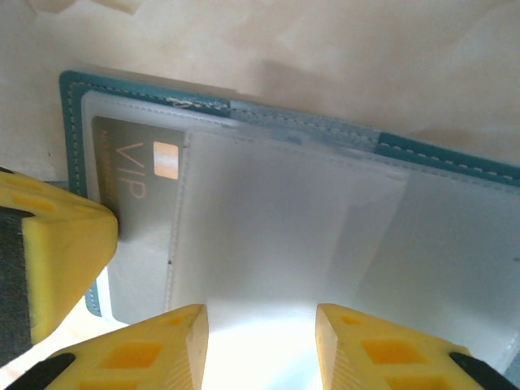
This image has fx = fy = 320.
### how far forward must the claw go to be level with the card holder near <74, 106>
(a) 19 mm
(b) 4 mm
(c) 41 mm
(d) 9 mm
c

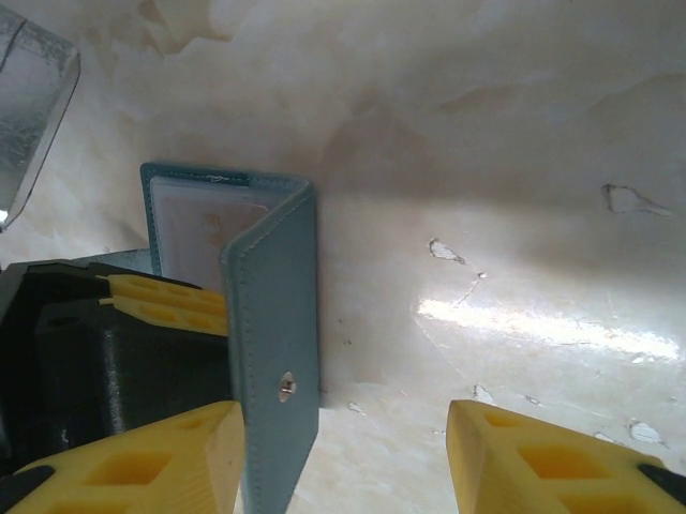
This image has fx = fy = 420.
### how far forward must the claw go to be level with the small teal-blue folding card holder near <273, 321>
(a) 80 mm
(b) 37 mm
b

